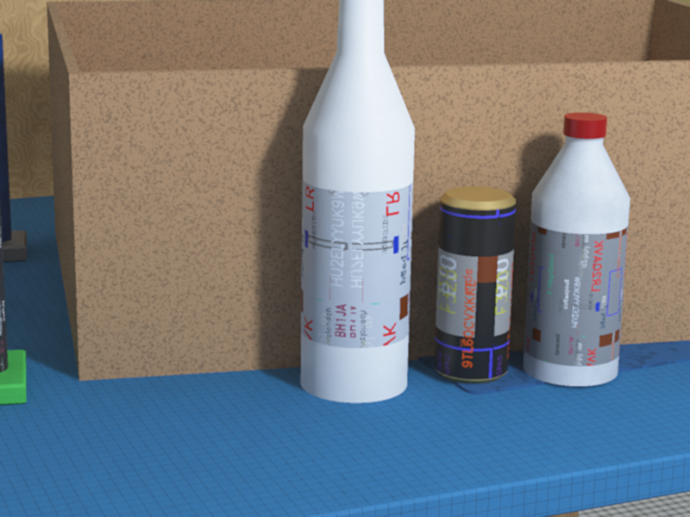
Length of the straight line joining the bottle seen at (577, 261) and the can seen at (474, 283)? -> Measured in 3D, the distance from the bottle seen at (577, 261) to the can seen at (474, 283) is 7.3 centimetres.
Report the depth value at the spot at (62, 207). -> In this image, the depth of the spot at (62, 207) is roughly 126.5 centimetres.
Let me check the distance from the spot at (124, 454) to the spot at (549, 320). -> From the spot at (124, 454) to the spot at (549, 320) it is 31.7 centimetres.
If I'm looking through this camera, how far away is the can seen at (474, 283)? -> The can seen at (474, 283) appears at a camera distance of 107.6 centimetres.
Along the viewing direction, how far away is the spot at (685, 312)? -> The spot at (685, 312) lies at roughly 119.3 centimetres from the camera.
